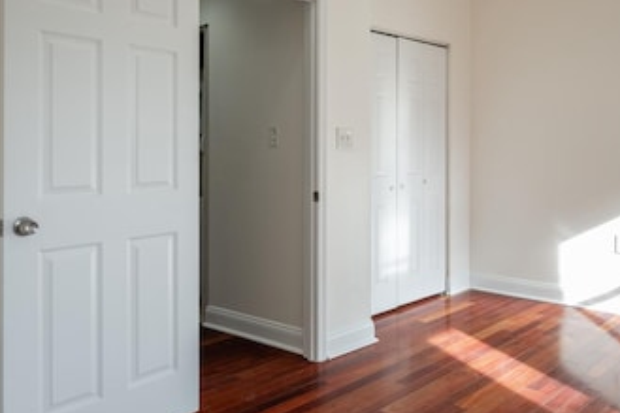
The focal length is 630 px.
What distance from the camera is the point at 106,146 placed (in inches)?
98.0

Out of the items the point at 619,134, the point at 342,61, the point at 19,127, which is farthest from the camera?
the point at 619,134

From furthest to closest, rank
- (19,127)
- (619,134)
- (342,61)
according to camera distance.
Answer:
1. (619,134)
2. (342,61)
3. (19,127)

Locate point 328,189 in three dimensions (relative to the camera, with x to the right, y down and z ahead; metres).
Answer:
(0.11, -0.10, 3.53)

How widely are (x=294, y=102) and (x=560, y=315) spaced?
2.37m

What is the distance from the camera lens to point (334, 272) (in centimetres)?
361

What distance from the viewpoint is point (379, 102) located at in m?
4.32

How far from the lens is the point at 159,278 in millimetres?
2726

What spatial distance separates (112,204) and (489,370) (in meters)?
2.06

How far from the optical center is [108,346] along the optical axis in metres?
2.58

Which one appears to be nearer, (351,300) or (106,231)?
(106,231)

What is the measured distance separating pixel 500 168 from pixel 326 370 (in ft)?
7.62

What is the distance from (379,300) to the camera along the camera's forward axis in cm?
443

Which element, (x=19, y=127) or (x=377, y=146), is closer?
(x=19, y=127)

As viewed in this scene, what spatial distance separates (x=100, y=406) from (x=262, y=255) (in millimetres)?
1495

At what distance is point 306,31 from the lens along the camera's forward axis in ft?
11.4

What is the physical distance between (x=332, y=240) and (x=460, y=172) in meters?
1.83

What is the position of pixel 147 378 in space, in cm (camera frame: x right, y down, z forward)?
(-65, 69, 273)

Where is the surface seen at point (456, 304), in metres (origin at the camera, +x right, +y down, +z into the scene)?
(1.10, 0.72, 4.69)

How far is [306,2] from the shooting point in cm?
344

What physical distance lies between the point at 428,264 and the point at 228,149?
5.86 feet

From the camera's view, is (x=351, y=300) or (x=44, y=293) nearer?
(x=44, y=293)

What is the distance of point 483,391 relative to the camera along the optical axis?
10.0 feet
